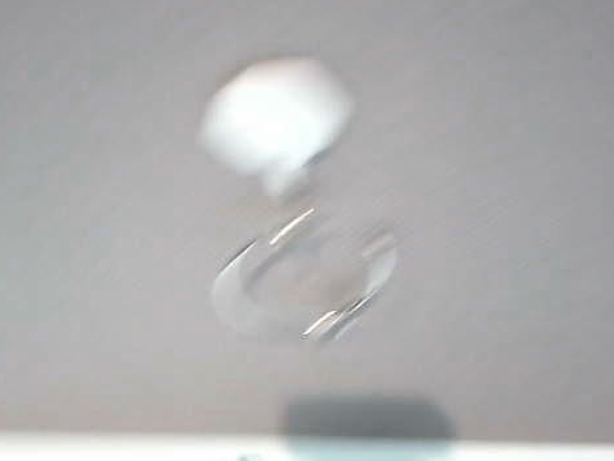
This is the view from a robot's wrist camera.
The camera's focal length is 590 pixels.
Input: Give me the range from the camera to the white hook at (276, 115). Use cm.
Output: 16 centimetres
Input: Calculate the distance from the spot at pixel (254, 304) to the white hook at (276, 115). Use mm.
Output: 91 millimetres
